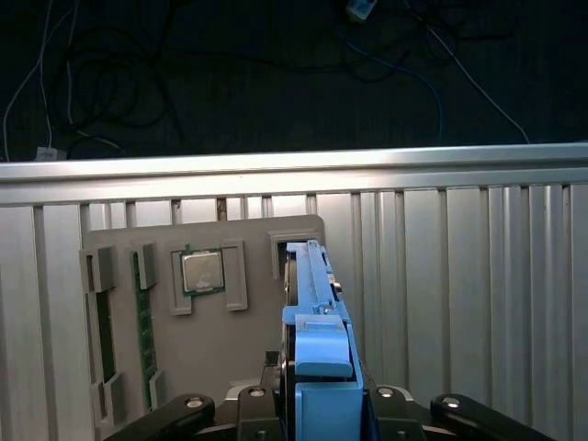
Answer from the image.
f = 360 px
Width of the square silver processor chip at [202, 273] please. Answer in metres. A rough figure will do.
Close to 0.03 m.
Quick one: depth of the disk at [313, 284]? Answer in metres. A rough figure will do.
Depth: 0.17 m.
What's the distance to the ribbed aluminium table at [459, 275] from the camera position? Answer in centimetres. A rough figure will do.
I'd say 34 cm.
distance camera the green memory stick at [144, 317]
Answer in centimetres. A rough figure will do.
The camera is 30 cm from the green memory stick at [144, 317].
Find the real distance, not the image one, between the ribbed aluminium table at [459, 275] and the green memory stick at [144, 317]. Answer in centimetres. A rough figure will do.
Estimated: 28 cm.
